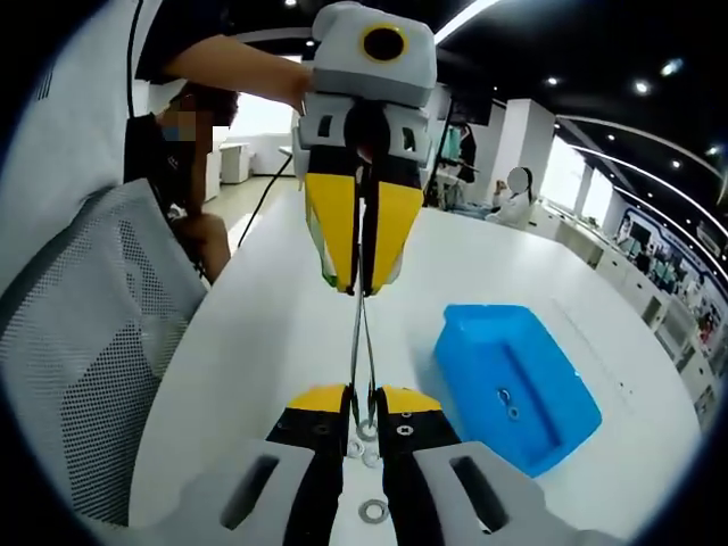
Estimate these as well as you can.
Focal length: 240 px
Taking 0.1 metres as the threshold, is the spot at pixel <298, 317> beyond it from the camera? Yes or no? yes
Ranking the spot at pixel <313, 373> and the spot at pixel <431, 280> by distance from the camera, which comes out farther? spot at pixel <431, 280>
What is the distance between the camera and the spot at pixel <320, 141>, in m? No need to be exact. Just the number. 0.10
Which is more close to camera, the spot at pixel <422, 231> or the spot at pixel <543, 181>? spot at pixel <422, 231>
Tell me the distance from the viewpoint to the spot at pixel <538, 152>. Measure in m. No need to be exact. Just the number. 2.96
